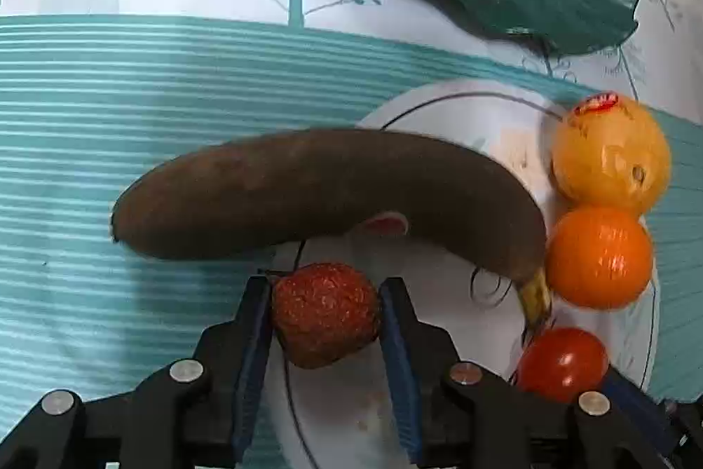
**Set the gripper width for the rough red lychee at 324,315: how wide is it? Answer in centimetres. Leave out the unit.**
2.8

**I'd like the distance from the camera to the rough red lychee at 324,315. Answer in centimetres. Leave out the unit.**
10.4

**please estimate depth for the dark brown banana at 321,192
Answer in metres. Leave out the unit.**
0.110

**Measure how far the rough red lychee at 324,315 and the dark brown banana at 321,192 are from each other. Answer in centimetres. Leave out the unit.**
3.1

